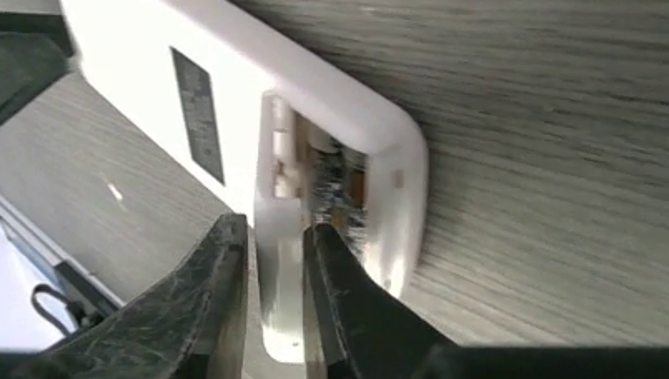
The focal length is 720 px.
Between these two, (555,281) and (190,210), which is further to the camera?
(190,210)

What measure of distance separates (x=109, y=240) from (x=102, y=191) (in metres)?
0.05

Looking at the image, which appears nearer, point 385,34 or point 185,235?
point 385,34

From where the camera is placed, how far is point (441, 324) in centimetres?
17.5

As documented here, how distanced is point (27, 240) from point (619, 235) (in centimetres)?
59.6

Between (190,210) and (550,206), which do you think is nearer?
(550,206)

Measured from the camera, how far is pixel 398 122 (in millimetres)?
137

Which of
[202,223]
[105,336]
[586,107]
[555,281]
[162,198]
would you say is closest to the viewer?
[105,336]

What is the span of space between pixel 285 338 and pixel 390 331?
0.06 meters

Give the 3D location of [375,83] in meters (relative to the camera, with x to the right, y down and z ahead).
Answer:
(0.008, -0.022, 0.147)

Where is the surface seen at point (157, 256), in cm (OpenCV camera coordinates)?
(-8.3, 3.1, 33.4)

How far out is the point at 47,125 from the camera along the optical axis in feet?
1.23

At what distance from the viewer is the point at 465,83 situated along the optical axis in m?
0.13

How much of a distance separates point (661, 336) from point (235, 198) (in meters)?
0.10

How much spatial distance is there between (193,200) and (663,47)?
0.628ft

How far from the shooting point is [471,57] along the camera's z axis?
0.12 metres

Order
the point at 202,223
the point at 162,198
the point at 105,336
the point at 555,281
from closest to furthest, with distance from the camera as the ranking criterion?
the point at 105,336
the point at 555,281
the point at 202,223
the point at 162,198

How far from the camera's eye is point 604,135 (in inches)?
4.38

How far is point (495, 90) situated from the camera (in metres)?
0.12

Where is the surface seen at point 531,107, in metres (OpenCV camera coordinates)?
(0.032, -0.014, 0.119)

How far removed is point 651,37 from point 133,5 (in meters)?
0.12

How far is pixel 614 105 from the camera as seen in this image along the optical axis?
10.7 centimetres

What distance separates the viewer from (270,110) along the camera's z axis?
0.482 ft
